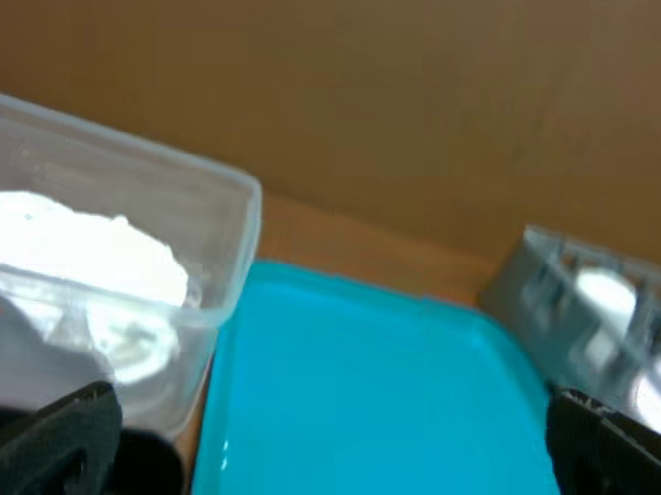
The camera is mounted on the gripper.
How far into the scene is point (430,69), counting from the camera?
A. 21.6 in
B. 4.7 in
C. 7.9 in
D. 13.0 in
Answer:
A
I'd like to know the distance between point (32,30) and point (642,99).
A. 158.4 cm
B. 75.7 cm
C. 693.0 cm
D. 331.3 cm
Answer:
B
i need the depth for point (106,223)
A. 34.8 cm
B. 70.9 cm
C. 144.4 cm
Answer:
A
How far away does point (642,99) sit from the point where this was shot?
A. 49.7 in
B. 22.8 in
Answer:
B
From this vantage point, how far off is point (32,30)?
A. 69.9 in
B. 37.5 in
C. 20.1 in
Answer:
C
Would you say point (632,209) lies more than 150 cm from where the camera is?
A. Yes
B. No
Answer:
B
